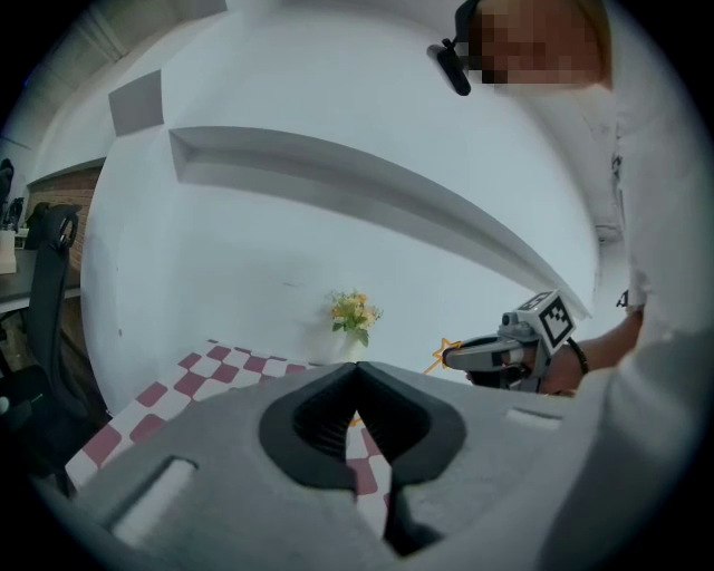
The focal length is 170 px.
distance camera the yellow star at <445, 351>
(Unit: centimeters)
Estimated at 22.1 centimeters.
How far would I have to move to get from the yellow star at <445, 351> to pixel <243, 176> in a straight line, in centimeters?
Roughly 78.2 centimeters in a straight line.
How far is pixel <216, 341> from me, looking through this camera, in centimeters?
Close to 52.3 centimeters.
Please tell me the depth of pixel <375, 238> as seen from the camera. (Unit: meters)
About 0.611 meters from the camera.
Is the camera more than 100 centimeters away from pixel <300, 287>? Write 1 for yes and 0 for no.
0
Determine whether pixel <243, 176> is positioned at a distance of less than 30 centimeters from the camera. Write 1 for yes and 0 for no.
0
